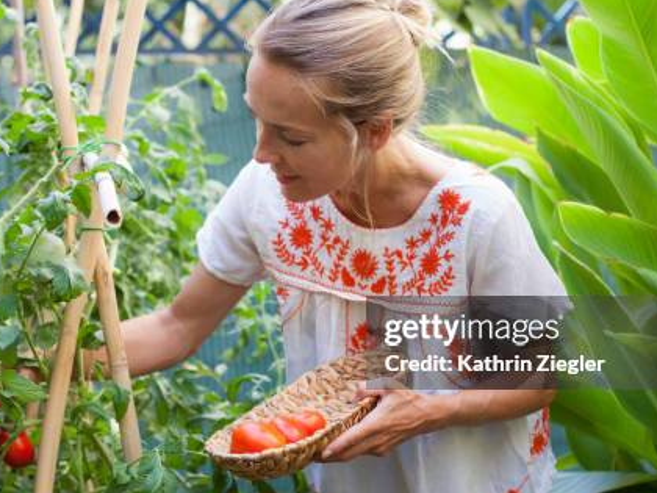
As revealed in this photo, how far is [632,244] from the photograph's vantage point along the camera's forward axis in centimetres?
195

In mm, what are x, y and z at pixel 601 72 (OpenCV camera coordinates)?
(511, -325, 2454)

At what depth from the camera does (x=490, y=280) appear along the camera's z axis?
69.4 inches

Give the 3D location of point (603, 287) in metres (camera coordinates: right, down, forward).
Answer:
(0.43, 0.06, 2.08)

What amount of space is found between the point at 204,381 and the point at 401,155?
138cm

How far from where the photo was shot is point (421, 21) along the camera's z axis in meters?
1.77

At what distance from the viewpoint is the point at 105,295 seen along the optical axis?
1.64m

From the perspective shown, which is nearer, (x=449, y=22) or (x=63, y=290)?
(x=63, y=290)

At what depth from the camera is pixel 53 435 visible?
1.60 meters

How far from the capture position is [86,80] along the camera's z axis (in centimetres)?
198

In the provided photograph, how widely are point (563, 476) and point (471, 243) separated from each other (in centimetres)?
59

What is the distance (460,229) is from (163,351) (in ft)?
1.56

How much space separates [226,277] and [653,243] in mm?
638

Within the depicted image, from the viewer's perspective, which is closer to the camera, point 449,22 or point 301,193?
point 301,193

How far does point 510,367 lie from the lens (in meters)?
1.78

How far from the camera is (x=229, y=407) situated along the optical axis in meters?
2.07

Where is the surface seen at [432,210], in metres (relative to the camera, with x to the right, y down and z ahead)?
(0.14, -0.05, 1.77)

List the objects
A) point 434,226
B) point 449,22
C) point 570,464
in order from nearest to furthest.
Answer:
point 434,226
point 570,464
point 449,22

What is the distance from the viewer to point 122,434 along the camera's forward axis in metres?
1.68

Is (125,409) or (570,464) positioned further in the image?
(570,464)

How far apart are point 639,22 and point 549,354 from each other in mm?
570

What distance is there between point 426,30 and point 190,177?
928 mm

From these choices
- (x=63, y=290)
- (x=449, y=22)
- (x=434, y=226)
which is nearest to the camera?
(x=63, y=290)
